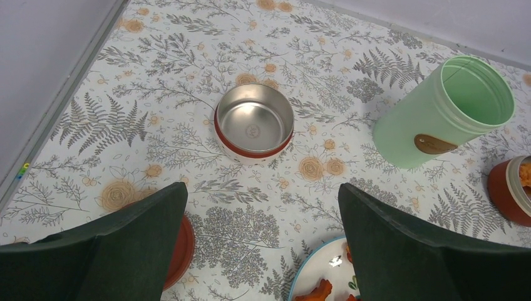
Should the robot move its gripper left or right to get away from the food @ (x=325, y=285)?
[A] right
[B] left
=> B
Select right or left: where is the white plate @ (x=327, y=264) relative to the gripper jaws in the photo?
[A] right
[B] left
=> A
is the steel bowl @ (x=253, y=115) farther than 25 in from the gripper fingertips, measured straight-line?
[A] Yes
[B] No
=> B
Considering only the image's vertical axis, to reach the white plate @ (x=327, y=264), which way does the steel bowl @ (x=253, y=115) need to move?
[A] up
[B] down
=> B
